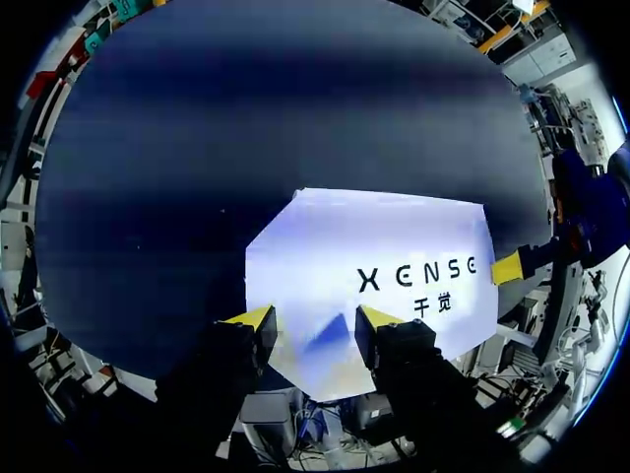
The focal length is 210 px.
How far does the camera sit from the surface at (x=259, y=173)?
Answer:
171 millimeters
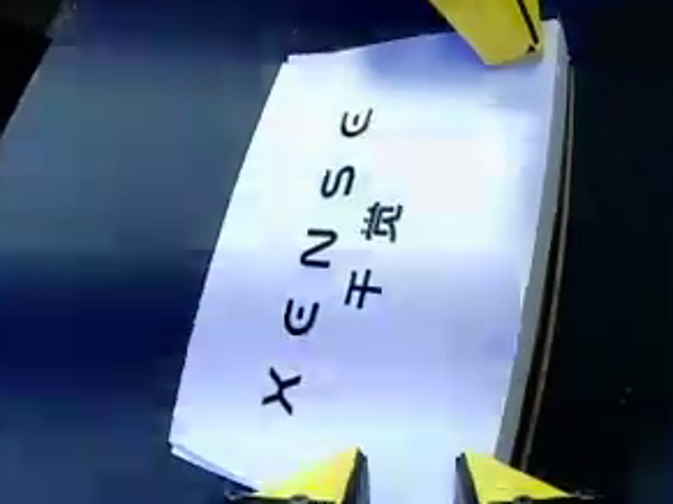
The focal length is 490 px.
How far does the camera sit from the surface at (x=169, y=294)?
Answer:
272 millimeters
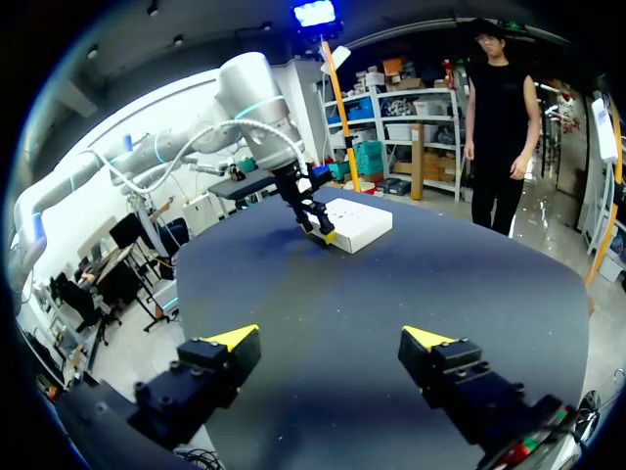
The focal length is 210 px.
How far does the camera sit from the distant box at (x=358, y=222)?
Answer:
470 millimeters
